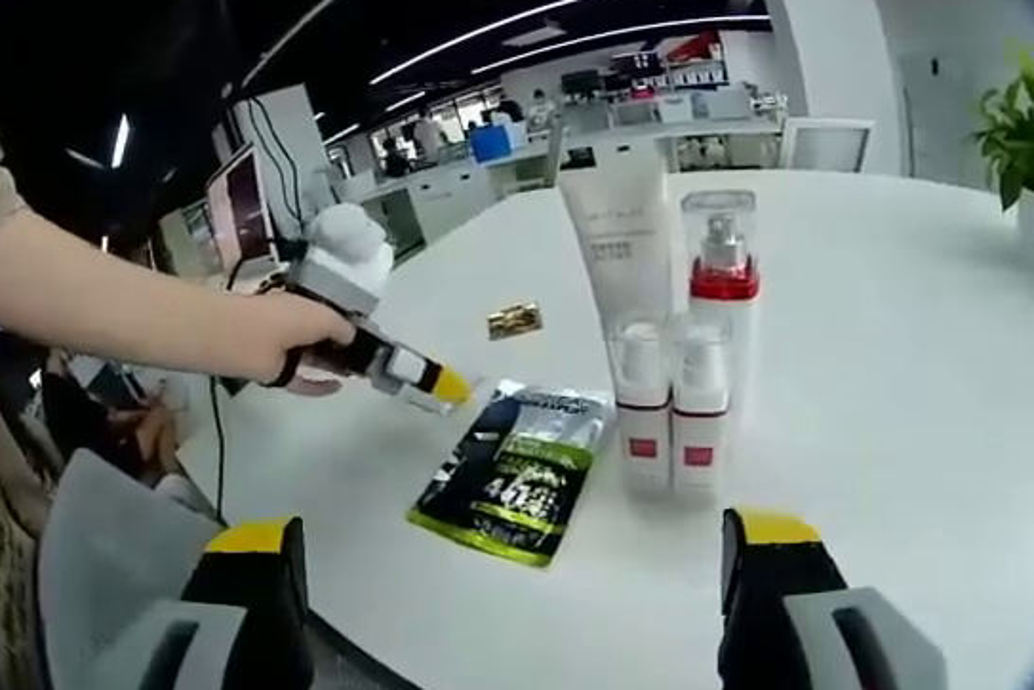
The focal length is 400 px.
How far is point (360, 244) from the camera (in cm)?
27.9
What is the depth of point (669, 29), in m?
3.68
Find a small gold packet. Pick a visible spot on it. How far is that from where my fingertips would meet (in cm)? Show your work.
Where the fingertips would meet: at (545, 504), depth: about 12.8 cm
Small gold packet: at (513, 321), depth: about 49.2 cm
Forward = object depth - fingertip depth = 49.2 - 12.8 = 36.4 cm
Right of the fingertips: about -1.0 cm
Down from the fingertips: about -8.0 cm
Distance = sqrt(forward^2 + right^2 + down^2) = sqrt(36.4^2 + (-1.0)^2 + (-8.0)^2) = 37.3 cm
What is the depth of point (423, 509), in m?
0.27
